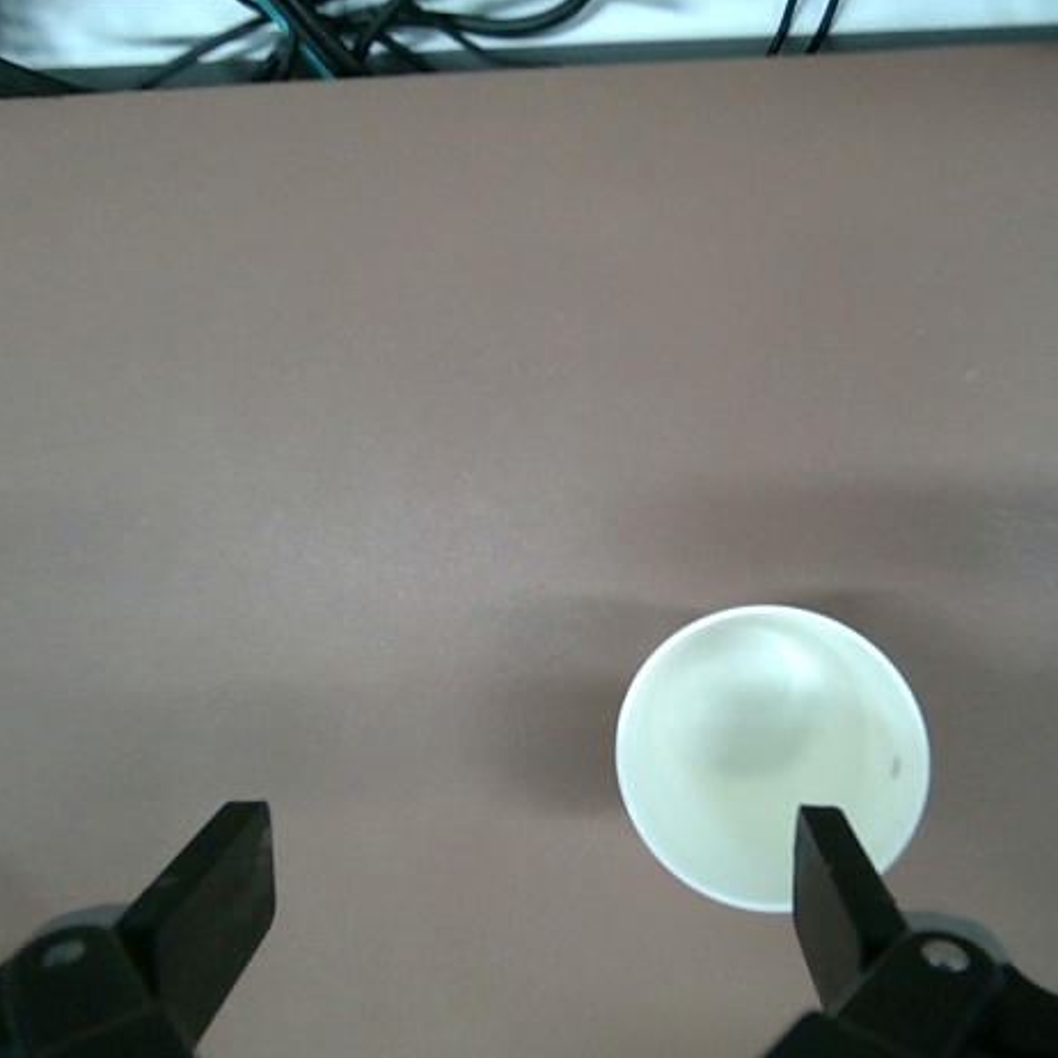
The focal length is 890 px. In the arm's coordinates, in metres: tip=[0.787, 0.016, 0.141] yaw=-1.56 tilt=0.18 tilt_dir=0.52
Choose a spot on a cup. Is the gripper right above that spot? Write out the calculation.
Cup: at (768, 713)
Going straight down, the gripper lands at: (599, 726)
Error right in the image ≈ 0.058 m
Error up in the image ≈ 0.005 m
Image right, in the arm's axes = (cos(yaw), sin(yaw)) = (cos(-1.56), sin(-1.56)) = (0.011, -1.000)
Image up, in the arm's axes = (-sin(yaw), cos(yaw)) = (1.000, 0.011)
Move = error right × image right + error up × image up = 0.058 × (0.011, -1.000) + 0.005 × (1.000, 0.011) = (0.006, -0.058) m
Goal = tip + move = (0.787, 0.016) + (0.006, -0.058) = (0.793, -0.042) m
Distance to move = √(0.006² + (-0.058)²) = 0.058 m
Lined up (within 0.02 m)? 0.058 ≥ 0.02, so no
